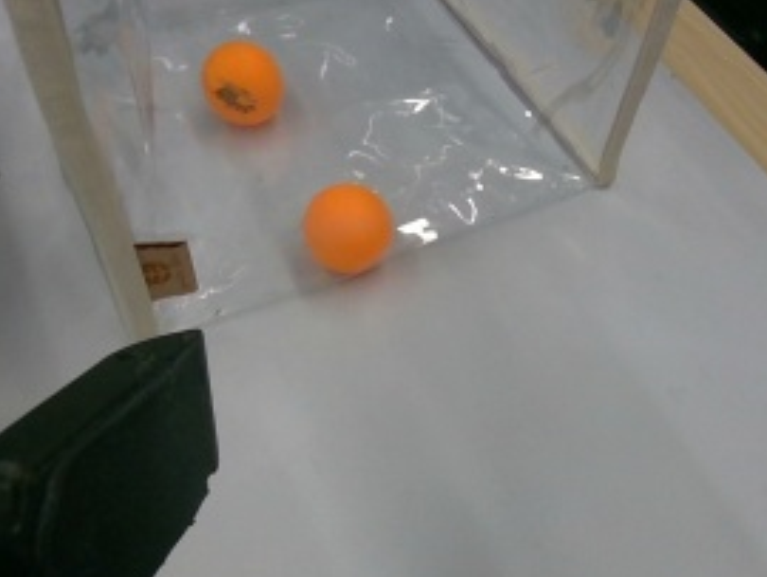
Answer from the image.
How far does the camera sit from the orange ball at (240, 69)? Approx. 308 millimeters.
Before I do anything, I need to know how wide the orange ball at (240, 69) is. Approx. 39 millimeters.
